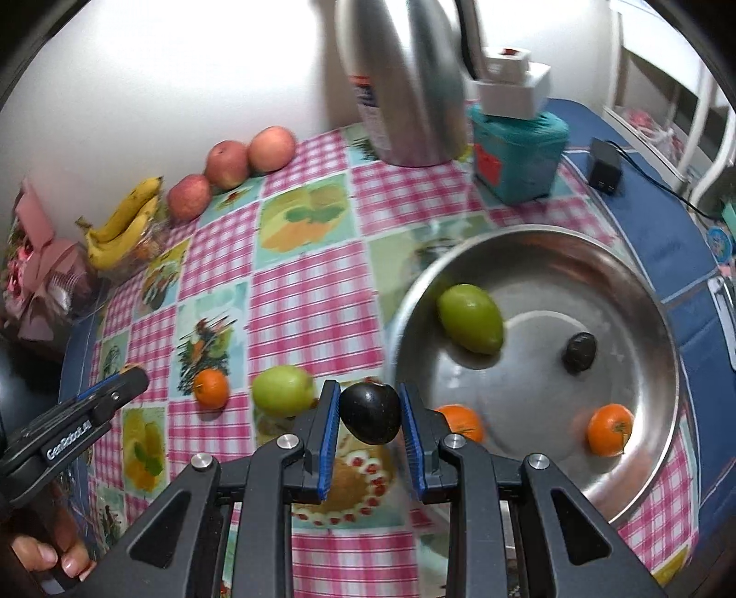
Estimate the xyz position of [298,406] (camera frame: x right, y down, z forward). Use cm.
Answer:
(-4.7, 6.3, 18.4)

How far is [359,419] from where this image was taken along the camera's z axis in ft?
0.34

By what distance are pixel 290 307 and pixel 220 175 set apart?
0.27 meters

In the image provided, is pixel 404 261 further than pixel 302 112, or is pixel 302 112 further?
pixel 302 112

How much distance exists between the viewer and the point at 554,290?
19.2 cm

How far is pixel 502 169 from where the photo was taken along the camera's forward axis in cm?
20.5

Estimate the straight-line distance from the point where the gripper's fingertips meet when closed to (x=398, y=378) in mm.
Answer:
48

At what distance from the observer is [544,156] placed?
0.18 m

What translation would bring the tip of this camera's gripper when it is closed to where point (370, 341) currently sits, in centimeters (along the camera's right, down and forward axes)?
(0.2, -1.7, 8.9)

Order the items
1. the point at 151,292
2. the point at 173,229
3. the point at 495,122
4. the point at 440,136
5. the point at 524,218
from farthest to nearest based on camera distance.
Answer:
1. the point at 173,229
2. the point at 151,292
3. the point at 440,136
4. the point at 524,218
5. the point at 495,122

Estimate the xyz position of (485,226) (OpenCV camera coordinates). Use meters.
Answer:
(0.109, -0.082, 0.234)

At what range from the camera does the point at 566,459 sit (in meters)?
0.14

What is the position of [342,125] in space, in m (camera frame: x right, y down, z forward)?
(-0.038, -0.304, 0.374)

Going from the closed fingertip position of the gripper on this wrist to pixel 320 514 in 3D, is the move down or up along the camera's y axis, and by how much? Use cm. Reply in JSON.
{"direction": "down", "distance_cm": 11.2}

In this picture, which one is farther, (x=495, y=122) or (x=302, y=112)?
(x=302, y=112)

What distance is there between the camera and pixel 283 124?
1.161 feet

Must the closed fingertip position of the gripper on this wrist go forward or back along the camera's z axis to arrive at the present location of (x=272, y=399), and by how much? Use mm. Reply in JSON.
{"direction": "forward", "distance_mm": 54}

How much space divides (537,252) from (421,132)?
17.5 cm

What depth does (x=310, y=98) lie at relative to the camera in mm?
323

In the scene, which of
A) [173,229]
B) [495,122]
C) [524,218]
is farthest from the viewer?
[173,229]

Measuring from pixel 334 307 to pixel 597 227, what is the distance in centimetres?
27.4

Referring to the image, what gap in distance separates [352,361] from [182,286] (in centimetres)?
25.9

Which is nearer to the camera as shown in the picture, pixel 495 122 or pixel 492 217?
pixel 495 122

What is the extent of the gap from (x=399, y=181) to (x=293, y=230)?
128 mm

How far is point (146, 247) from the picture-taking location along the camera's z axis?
34.7 centimetres

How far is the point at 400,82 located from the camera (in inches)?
7.92

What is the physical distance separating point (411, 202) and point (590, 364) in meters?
0.22
